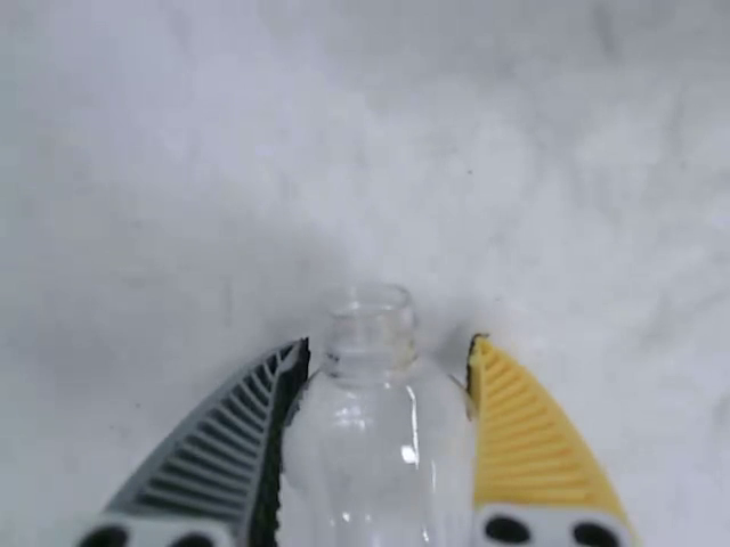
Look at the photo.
Q1. Give me the range from the camera to pixel (502, 21). (in mm) Return JSON.
A1. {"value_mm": 123}

Q2. What's the depth of pixel (294, 45) in this frame (mm)? Return JSON.
A2. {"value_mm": 125}

Q3. What distance separates pixel (281, 135) from pixel (29, 21) (mm)? Return JSON.
A3. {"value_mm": 68}

